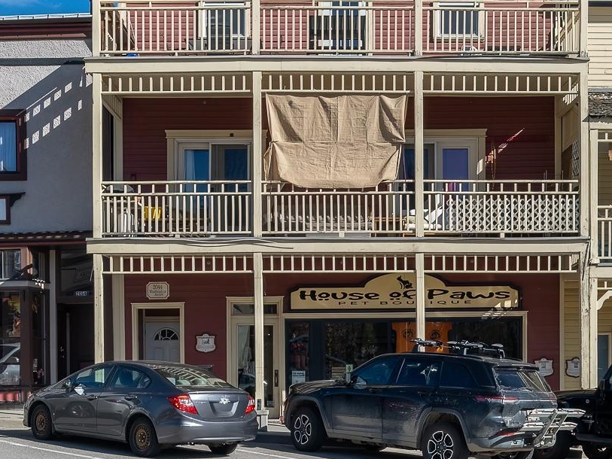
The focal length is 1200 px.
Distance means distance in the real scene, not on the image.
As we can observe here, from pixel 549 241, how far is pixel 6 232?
10.3 metres

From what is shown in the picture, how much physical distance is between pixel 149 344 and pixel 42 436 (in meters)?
6.28

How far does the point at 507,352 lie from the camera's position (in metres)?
24.2

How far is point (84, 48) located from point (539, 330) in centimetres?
1056

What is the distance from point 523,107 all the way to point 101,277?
9022mm

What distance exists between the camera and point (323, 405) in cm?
1719

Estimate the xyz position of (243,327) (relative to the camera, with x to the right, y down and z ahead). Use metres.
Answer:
(-1.24, 1.95, 23.95)

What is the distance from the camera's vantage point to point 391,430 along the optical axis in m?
16.3

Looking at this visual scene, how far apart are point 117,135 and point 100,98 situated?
2570 millimetres

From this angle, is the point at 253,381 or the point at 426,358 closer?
the point at 426,358

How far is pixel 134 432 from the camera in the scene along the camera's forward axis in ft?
54.0

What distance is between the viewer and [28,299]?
23.2m

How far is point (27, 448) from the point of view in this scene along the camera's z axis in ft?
55.8

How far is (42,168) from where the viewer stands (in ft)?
76.3

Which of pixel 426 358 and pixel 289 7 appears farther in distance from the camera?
pixel 289 7

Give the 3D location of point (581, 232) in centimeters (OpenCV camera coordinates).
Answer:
(495, 6, 2153)

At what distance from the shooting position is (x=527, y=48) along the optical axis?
23.2m

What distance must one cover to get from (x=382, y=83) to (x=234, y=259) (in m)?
4.19

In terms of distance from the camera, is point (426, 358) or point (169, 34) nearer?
point (426, 358)

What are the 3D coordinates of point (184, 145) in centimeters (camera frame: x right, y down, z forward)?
(-242, -168, 2399)

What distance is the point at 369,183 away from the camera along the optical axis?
21.6 meters
